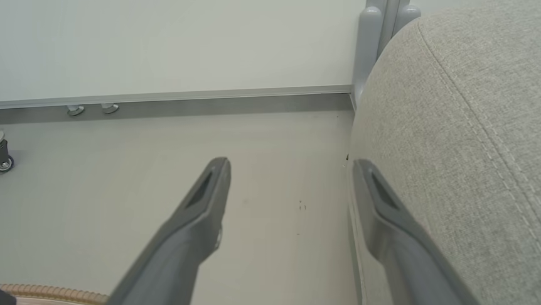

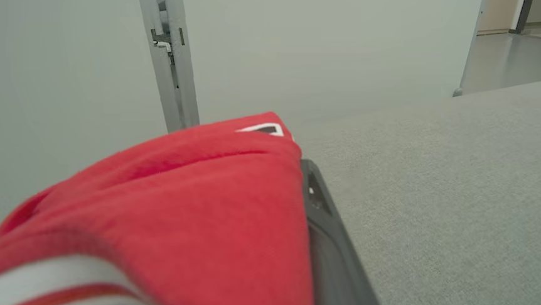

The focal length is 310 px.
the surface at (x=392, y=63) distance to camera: 884 millimeters
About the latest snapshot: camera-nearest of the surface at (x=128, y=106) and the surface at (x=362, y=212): the surface at (x=362, y=212)
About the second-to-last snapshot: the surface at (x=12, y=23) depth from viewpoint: 546 millimeters
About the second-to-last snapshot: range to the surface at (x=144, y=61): 599 millimeters
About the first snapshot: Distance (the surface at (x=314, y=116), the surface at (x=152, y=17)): 371 millimeters
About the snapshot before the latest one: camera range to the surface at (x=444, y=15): 253 millimeters
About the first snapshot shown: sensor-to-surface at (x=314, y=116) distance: 675 millimeters
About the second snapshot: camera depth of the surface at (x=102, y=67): 614 millimeters
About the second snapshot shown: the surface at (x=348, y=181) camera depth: 358 millimeters
